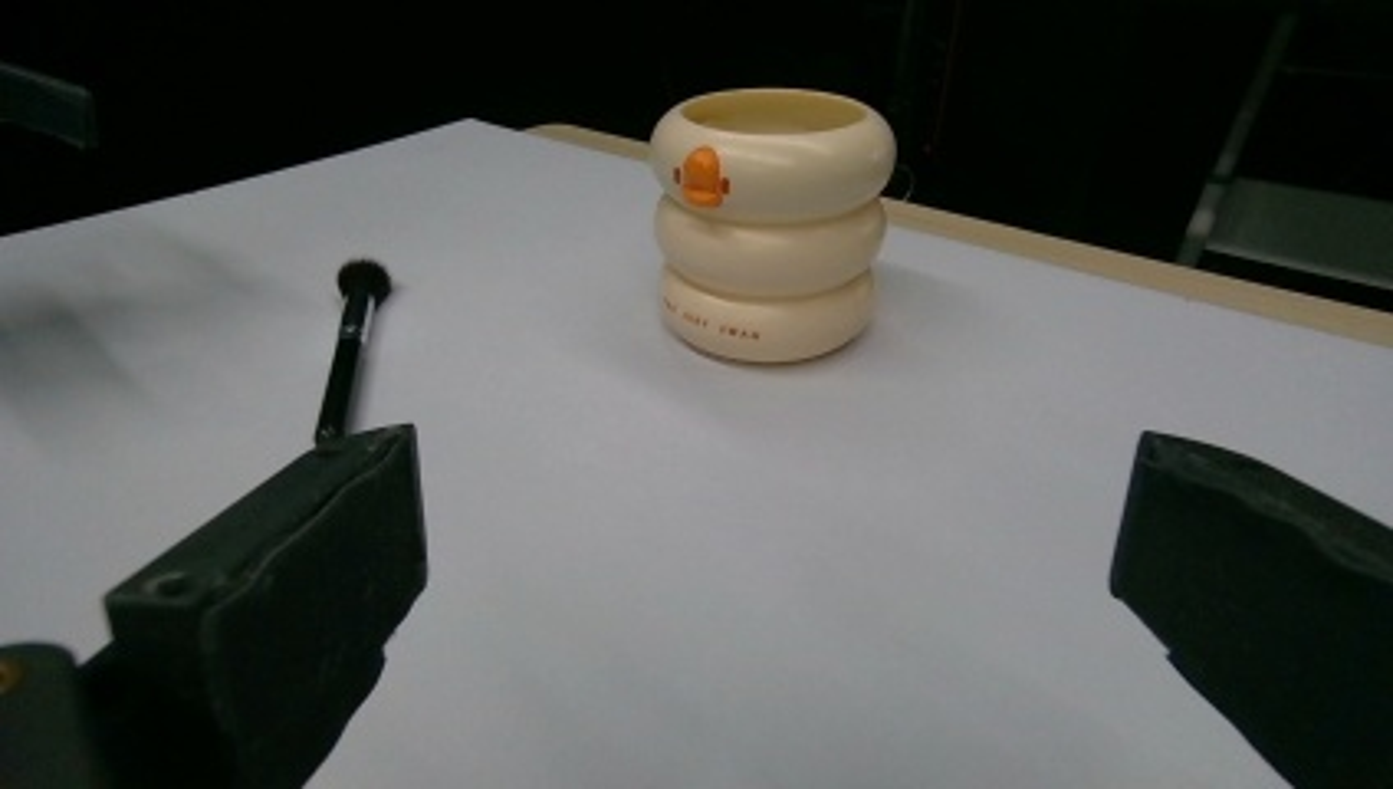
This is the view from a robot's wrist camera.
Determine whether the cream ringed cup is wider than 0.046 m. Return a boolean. true
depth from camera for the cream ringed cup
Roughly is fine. 0.27 m
